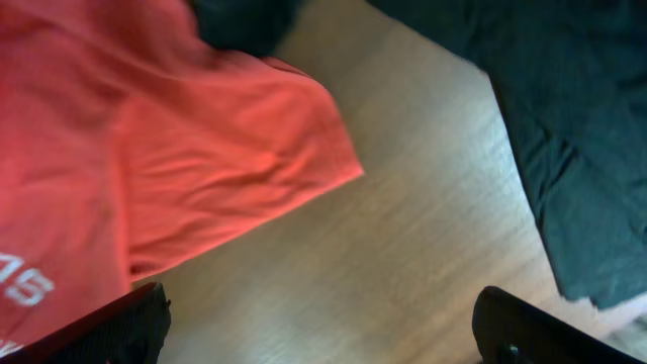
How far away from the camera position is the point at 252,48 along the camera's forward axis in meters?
0.231

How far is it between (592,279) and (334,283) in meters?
0.248

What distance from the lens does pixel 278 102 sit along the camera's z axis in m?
0.249

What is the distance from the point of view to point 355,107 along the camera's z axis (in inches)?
9.89

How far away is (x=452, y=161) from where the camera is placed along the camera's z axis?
0.268 m

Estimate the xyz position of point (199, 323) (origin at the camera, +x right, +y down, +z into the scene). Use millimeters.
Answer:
(-124, 146, 335)

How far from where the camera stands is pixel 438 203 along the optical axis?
0.283 m

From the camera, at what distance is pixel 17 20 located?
0.748 feet

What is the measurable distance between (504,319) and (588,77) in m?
0.239

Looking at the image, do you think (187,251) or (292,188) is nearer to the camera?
(292,188)

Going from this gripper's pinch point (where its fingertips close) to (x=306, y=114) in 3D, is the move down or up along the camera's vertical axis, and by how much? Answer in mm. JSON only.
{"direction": "up", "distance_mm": 85}

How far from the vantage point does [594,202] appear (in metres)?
0.276

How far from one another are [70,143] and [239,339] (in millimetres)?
243

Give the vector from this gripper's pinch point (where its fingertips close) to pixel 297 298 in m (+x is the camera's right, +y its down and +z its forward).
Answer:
(-0.022, 0.081, 0.228)

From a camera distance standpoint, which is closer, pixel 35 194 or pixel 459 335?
pixel 35 194

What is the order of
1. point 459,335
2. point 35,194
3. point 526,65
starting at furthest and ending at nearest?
point 459,335
point 35,194
point 526,65

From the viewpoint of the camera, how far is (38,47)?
23.4 cm

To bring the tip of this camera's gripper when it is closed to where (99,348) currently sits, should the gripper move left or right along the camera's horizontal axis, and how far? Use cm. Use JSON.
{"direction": "left", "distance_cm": 4.5}

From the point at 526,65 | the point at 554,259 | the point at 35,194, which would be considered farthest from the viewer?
the point at 554,259

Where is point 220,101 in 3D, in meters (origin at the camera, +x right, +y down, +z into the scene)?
(-0.076, -0.060, 0.249)

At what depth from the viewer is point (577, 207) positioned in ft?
0.914

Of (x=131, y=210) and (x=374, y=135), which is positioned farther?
(x=131, y=210)

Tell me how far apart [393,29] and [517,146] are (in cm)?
13.5

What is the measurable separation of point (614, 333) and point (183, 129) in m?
0.467

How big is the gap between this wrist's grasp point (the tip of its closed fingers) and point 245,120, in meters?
0.188

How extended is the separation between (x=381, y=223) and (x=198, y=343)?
0.769ft

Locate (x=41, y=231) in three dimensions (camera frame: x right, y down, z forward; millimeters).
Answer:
(-252, 45, 293)
